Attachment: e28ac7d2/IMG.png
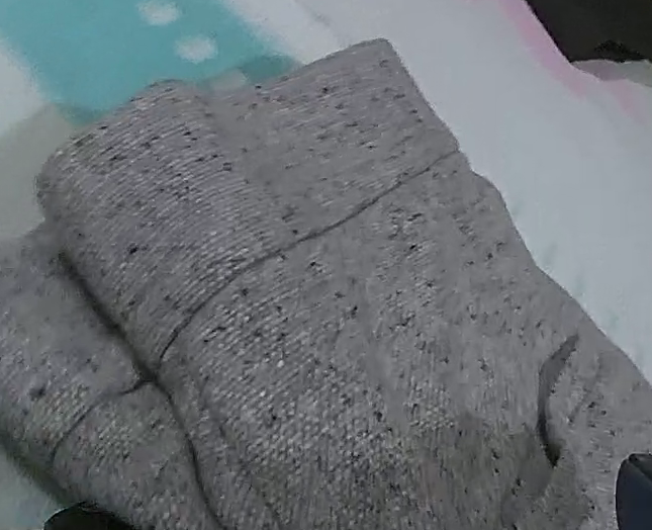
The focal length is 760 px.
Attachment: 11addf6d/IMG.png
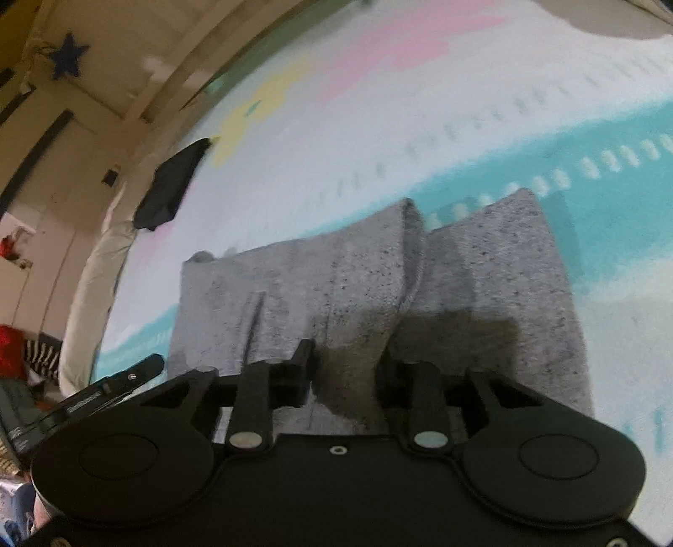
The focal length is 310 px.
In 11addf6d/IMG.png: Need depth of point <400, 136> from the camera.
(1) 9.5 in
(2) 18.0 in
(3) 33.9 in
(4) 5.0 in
1
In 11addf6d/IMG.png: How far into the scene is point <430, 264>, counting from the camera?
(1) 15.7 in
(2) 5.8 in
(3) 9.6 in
2
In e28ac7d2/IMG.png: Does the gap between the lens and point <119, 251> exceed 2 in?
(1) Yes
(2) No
1
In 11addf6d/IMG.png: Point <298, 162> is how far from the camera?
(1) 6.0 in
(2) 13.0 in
2
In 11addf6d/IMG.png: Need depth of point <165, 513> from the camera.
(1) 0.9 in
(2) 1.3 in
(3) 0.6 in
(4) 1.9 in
2
